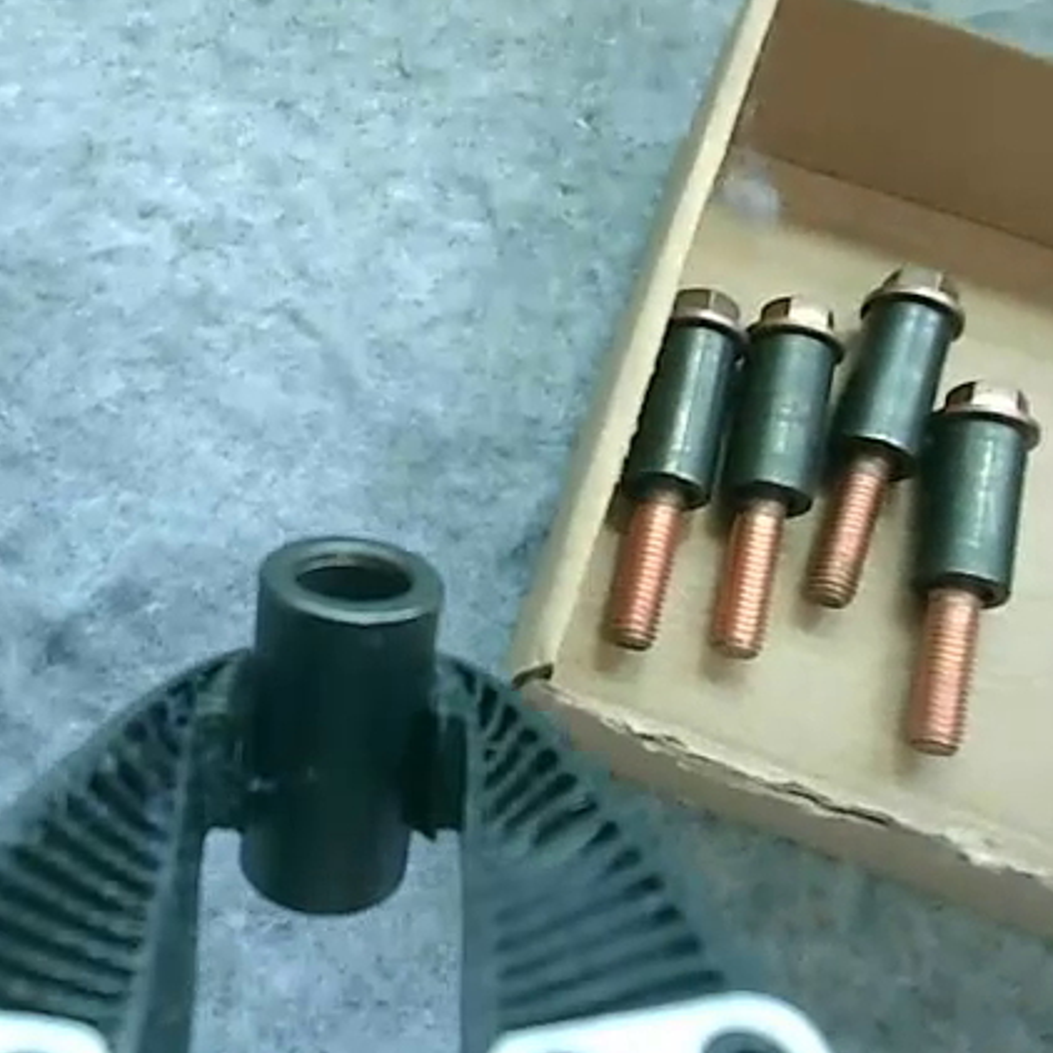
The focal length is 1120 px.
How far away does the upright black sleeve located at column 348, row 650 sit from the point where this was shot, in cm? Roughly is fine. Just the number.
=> 11
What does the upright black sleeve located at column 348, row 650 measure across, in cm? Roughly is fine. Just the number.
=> 2
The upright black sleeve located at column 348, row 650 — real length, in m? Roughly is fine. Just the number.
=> 0.04
